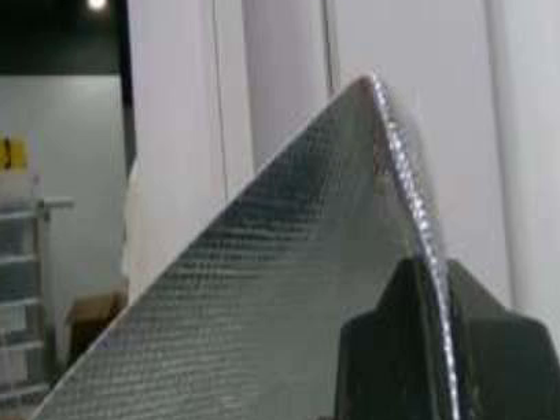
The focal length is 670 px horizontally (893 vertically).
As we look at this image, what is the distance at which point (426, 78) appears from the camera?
1.540 metres

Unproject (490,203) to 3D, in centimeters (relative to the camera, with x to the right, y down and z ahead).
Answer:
(50.1, -1.1, 153.9)

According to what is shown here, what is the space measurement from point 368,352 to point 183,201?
1280mm

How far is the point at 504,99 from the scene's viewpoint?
5.160 feet

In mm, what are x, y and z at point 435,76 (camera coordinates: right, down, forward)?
(367, -233, 1548)

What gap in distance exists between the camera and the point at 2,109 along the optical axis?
5.108 meters

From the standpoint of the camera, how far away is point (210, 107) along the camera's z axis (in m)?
1.263

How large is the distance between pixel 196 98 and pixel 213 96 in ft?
0.187

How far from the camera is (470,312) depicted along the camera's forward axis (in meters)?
0.119

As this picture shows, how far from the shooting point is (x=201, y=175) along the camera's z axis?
131.0 cm

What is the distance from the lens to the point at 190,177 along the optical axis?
1.346m

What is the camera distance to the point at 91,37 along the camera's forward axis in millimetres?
5333

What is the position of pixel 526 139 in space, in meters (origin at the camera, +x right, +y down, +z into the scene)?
(0.568, -0.122, 1.489)

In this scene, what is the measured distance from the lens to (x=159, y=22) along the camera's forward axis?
4.720ft
